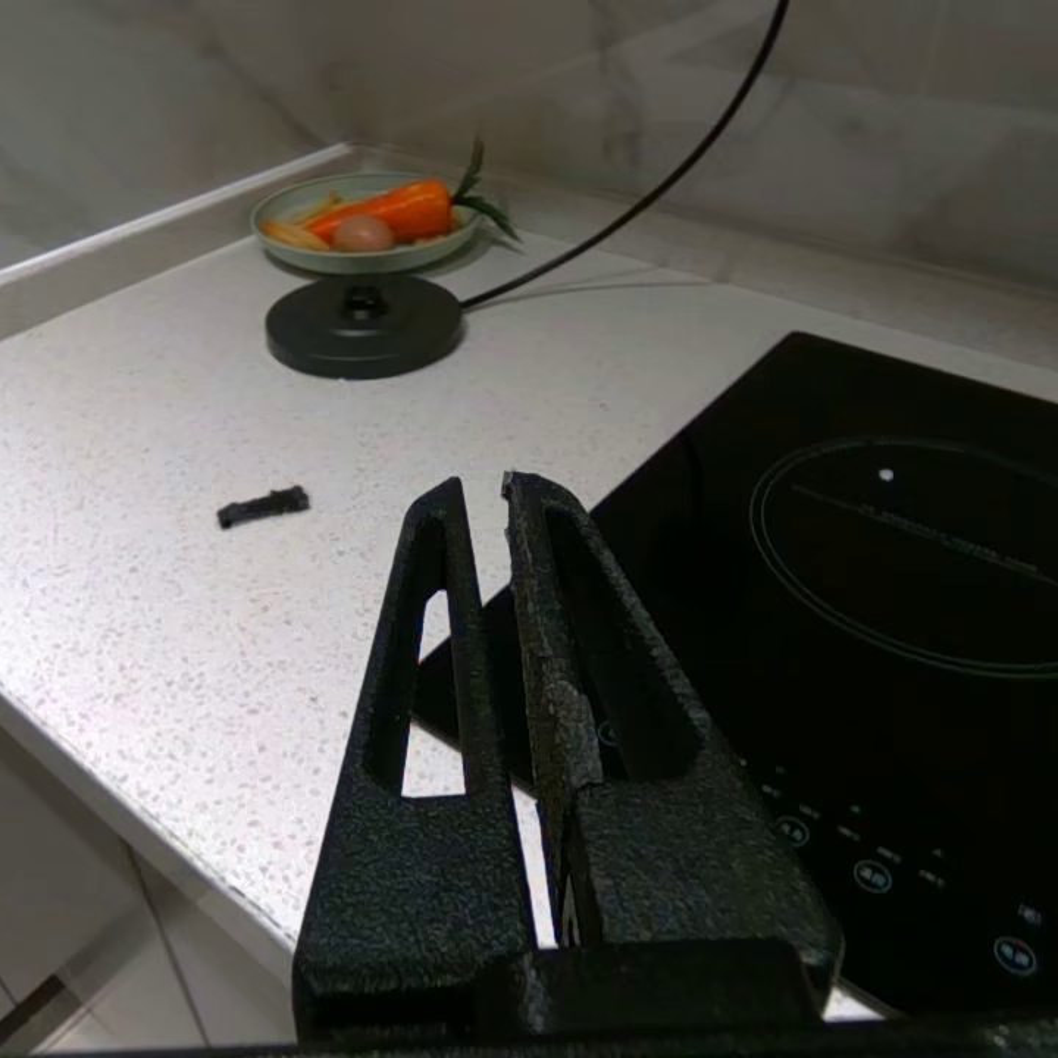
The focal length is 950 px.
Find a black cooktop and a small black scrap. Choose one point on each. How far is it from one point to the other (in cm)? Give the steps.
Black cooktop: pixel (988, 592), depth ~ 44.5 cm
Small black scrap: pixel (282, 501), depth ~ 52.5 cm
Offset in the image plane ~ 34.7 cm
Depth offset = 52.5 - 44.5 = 8.0 cm
Straight-line distance = sqrt(offset in the image plane**2 + depth offset**2) = sqrt(34.7**2 + 8.0**2) = 35.6 cm
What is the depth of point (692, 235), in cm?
73.9
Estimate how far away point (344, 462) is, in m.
0.558
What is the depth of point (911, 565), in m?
0.462
